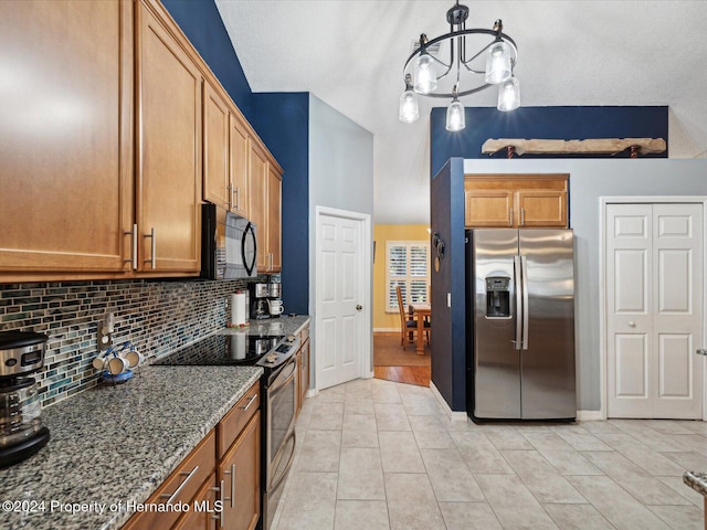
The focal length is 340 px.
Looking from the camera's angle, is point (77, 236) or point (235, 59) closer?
point (77, 236)

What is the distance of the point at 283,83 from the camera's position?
12.2 feet

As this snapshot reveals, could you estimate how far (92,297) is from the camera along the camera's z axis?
141cm

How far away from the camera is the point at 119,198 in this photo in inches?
42.9

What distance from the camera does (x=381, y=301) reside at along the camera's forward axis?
824 cm

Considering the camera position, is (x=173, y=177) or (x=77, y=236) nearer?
(x=77, y=236)

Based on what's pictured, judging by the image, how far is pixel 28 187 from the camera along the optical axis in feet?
2.60

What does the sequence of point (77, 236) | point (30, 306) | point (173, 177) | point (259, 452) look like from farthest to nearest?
point (259, 452)
point (173, 177)
point (30, 306)
point (77, 236)

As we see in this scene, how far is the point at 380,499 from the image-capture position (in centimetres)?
203

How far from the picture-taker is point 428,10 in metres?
2.73

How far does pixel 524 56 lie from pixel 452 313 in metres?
2.55

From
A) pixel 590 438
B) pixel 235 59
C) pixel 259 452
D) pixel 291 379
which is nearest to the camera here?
pixel 259 452

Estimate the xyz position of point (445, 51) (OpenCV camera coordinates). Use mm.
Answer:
(863, -2001, 3166)

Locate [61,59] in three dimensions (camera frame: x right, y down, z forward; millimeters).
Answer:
(-754, -531, 873)

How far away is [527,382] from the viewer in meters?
3.01

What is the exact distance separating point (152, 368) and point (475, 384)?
255cm

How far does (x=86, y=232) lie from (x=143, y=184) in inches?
11.9

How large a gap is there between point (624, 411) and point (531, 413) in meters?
0.91

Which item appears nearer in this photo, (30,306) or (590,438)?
(30,306)

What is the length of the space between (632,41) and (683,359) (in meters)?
2.87

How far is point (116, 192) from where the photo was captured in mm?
1076

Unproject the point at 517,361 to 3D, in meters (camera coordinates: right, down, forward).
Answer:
(1.46, 0.86, 3.00)

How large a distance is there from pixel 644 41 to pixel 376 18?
239cm
